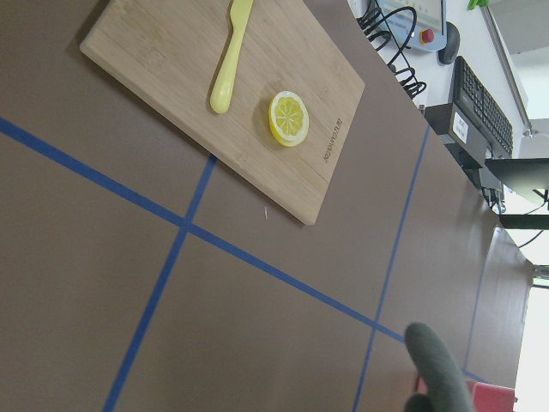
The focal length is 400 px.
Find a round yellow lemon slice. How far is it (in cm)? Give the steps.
Location: (288, 116)
Endpoints: (288, 91), (288, 146)
Span in the image = 146 − 91 = 55 px
Real span ≈ 6.3 cm
Depth = focal length × real span / span in the image = 400 × 6.3 / 55 = 45.8 cm
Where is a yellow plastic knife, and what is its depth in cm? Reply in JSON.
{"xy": [221, 93], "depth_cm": 41.5}
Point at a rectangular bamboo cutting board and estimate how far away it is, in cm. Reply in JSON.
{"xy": [163, 47], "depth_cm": 37.8}
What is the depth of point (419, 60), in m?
0.938
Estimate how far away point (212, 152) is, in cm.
42.8
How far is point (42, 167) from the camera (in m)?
0.324
